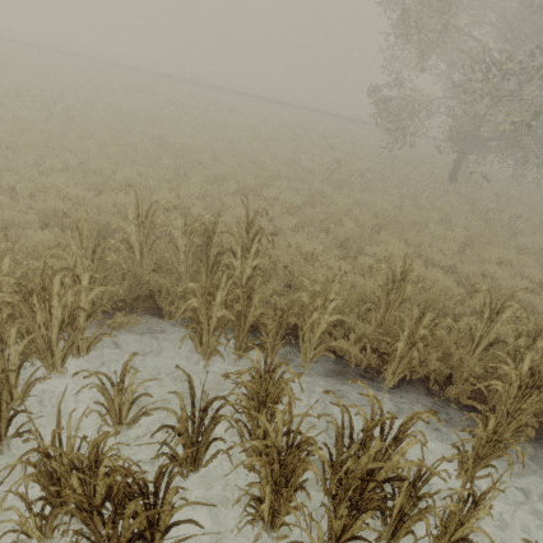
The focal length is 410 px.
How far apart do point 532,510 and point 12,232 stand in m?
9.36

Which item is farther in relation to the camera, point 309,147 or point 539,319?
point 309,147

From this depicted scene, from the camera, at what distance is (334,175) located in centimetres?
1572

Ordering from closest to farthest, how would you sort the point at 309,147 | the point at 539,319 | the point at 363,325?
the point at 363,325 < the point at 539,319 < the point at 309,147

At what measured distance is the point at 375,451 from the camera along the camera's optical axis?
3801 mm

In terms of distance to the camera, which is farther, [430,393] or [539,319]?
[539,319]

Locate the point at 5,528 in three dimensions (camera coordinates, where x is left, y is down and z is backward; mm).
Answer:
(2576, 2513, -4004)

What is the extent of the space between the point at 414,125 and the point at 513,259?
37.3ft

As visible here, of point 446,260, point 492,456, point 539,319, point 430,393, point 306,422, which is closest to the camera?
point 492,456

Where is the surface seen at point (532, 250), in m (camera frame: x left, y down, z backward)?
(-8.22, -0.64, -12.38)

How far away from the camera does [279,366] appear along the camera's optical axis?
4.49 meters

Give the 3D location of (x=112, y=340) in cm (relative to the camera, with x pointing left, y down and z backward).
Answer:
(235, 106, -622)

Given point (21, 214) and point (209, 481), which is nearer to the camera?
point (209, 481)

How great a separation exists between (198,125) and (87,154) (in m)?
8.44

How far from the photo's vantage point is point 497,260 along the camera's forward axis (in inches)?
437

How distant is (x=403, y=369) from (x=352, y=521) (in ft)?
8.62

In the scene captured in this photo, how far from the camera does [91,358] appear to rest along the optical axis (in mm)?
5890

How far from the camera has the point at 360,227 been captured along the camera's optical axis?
39.2 ft

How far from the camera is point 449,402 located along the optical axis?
6053 mm

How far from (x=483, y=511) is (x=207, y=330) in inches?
149
